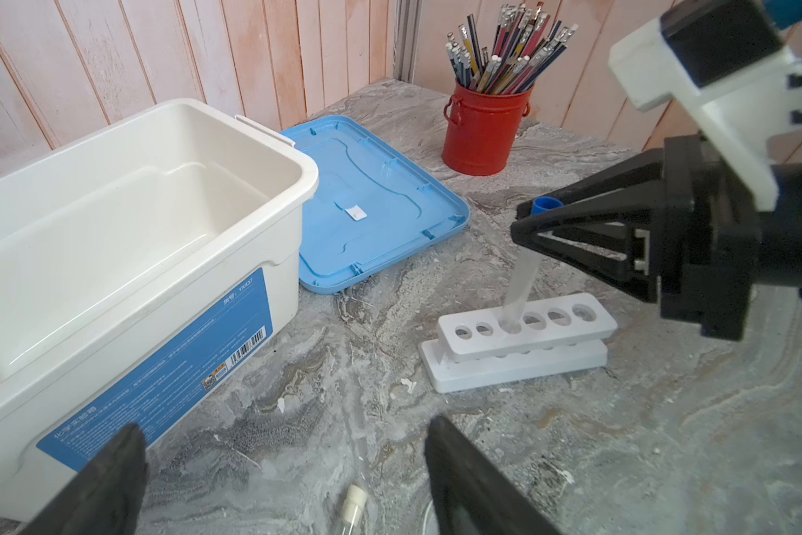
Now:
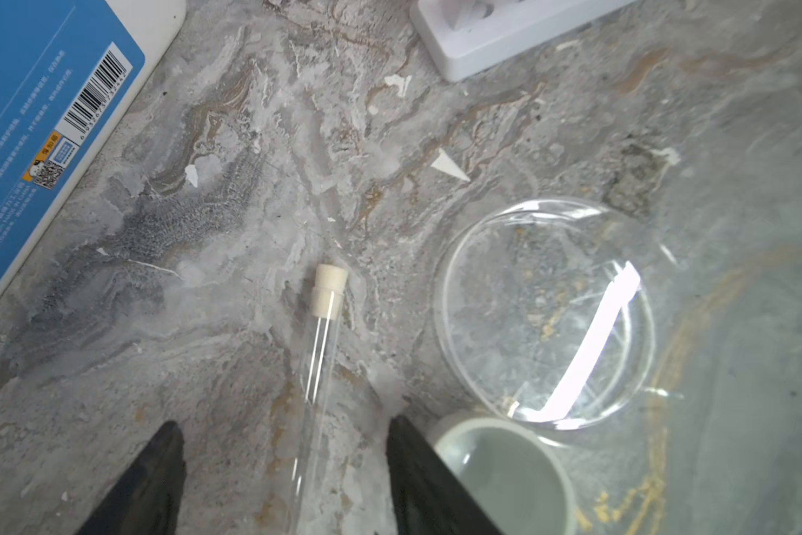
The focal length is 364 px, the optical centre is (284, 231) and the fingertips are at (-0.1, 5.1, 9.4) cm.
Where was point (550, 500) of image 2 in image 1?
out of view
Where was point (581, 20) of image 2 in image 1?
[512, 379]
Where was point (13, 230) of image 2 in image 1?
[181, 409]
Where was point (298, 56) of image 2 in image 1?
[353, 352]
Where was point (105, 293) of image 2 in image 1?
[212, 466]
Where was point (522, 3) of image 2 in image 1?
[477, 362]
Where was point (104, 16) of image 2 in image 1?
[266, 315]
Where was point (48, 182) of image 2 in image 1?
[208, 386]
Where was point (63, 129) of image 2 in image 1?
[227, 361]
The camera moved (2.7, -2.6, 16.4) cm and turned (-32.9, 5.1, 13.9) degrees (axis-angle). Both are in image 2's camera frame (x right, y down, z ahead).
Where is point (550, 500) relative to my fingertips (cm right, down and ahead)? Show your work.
In image 1: out of view, so can't triangulate
Estimated depth ≈ 11.8 cm
Right of the camera ≈ 8.7 cm
Down from the camera ≈ 8.2 cm
From the fingertips = (right, down, depth) - fingertips = (8.7, 8.2, 11.8) - (-0.1, 5.1, 9.4) = (8.8, 3.1, 2.4) cm
Between the fingers? no
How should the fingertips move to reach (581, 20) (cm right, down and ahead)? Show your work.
In image 1: (512, 379)
Lens distortion: small
Corrected for the turn = (512, 379) rotated by (32.9, -5.1, -13.9) degrees = (467, 110)
Shift in x = 467 - 581 = -114 px
Pixels from centre = 467 - 284 = 183 px
Depth = (focal length × move right - pixels from centre × move ahead) / shift = (364 × 2.7 - 183 × 16.4) / (-114) = (982.8 - 3001.2) / (-114) = -2018.4 / (-114) = 17.7 cm
Right of the camera ≈ 14.5 cm
Down from the camera ≈ -9.6 cm
From the fingertips = (right, down, depth) - fingertips = (14.5, -9.6, 17.7) - (-0.1, 5.1, 9.4) = (14.6, -14.7, 8.3) cm
Between the fingers? no
